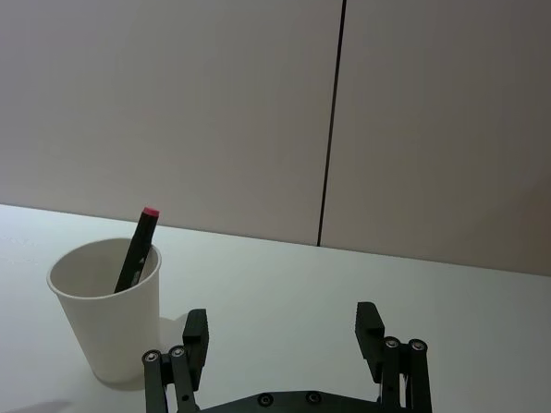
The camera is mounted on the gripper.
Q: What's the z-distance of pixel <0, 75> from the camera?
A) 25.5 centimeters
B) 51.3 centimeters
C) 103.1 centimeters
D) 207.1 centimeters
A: B)
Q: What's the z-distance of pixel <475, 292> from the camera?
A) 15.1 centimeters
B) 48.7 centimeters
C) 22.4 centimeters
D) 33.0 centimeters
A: B)
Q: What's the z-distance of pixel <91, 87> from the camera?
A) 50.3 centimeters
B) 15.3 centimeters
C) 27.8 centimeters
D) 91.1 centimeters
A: A)
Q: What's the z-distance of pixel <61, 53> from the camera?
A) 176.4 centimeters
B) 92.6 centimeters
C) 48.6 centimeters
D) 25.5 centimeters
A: C)
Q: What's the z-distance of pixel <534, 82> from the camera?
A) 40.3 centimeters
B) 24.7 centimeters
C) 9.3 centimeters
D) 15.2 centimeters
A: A)
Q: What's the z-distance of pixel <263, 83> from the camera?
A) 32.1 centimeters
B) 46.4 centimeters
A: B)
